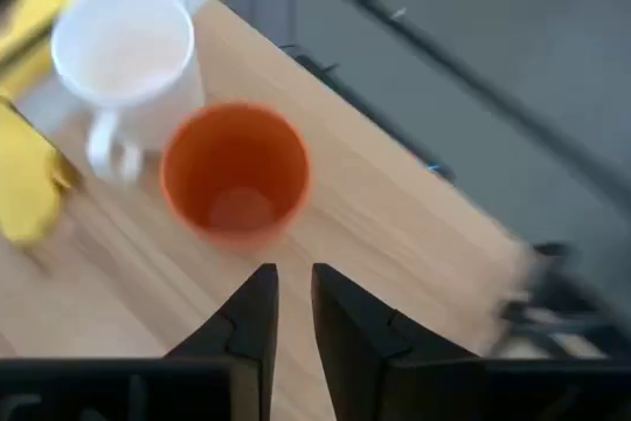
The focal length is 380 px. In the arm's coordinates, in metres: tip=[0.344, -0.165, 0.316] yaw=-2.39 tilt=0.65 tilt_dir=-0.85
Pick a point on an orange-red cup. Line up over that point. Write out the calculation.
Orange-red cup: pixel (213, 179)
Spot straight below the gripper: (266, 313)
Gap right in the image ≈ -0.044 m
Gap up in the image ≈ 0.088 m
Image right, in the arm's axes = (cos(yaw), sin(yaw)) = (cos(-2.39), sin(-2.39)) = (-0.731, -0.683)
Image up, in the arm's axes = (-sin(yaw), cos(yaw)) = (0.683, -0.731)
Move = gap right * image right + gap up * image up = -0.044 * (-0.731, -0.683) + 0.088 * (0.683, -0.731) = (0.092, -0.034) m
Goal = tip + move = (0.344, -0.165) + (0.092, -0.034) = (0.436, -0.199) m
Distance to move = sqrt(0.092^2 + (-0.034)^2) = 0.098 m
Already lined up (within 0.02 m)? 0.098 >= 0.02, so no
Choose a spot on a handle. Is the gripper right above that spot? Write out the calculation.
Handle: pixel (98, 153)
Spot straight below the gripper: (266, 313)
Gap right in the image ≈ -0.107 m
Gap up in the image ≈ 0.085 m
Image right, in the arm's axes = (cos(yaw), sin(yaw)) = (cos(-2.39), sin(-2.39)) = (-0.731, -0.683)
Image up, in the arm's axes = (-sin(yaw), cos(yaw)) = (0.683, -0.731)
Move = gap right * image right + gap up * image up = -0.107 * (-0.731, -0.683) + 0.085 * (0.683, -0.731) = (0.136, 0.011) m
Goal = tip + move = (0.344, -0.165) + (0.136, 0.011) = (0.480, -0.154) m
Distance to move = sqrt(0.136^2 + 0.011^2) = 0.136 m
Lined up (within 0.02 m)? 0.136 >= 0.02, so no
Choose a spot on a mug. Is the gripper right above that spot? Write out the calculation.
Mug: pixel (122, 40)
Spot straight below the gripper: (266, 313)
Gap right in the image ≈ -0.102 m
Gap up in the image ≈ 0.166 m
Image right, in the arm's axes = (cos(yaw), sin(yaw)) = (cos(-2.39), sin(-2.39)) = (-0.731, -0.683)
Image up, in the arm's axes = (-sin(yaw), cos(yaw)) = (0.683, -0.731)
Move = gap right * image right + gap up * image up = -0.102 * (-0.731, -0.683) + 0.166 * (0.683, -0.731) = (0.188, -0.052) m
Goal = tip + move = (0.344, -0.165) + (0.188, -0.052) = (0.532, -0.217) m
Distance to move = sqrt(0.188^2 + (-0.052)^2) = 0.195 m
Lined up (within 0.02 m)? 0.195 >= 0.02, so no
